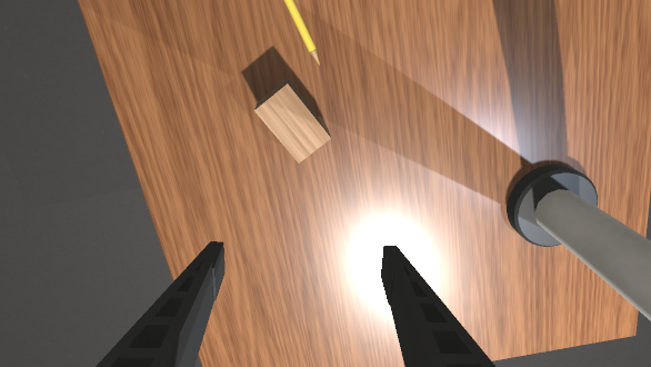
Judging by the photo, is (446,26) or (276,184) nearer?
(446,26)

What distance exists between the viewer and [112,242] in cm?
144.3

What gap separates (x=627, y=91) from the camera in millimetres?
448

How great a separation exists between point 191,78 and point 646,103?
45.8 centimetres

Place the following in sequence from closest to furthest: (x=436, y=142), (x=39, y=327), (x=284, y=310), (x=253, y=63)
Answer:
(x=253, y=63) → (x=436, y=142) → (x=284, y=310) → (x=39, y=327)

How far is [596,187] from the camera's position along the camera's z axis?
484 millimetres

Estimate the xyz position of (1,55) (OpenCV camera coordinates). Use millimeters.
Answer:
(-922, -365, 1211)

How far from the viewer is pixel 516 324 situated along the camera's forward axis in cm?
54.3

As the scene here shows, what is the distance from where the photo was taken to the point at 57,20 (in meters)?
1.191

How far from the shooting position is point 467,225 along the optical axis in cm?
48.8

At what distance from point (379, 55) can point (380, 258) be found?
222 millimetres

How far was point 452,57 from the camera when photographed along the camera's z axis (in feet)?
1.384

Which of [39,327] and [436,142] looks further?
[39,327]

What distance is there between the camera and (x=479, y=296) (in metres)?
0.524

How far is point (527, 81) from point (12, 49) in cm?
136.3

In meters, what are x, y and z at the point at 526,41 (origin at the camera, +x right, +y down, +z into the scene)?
(0.192, -0.136, 0.422)

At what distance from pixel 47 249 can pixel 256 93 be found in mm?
1366
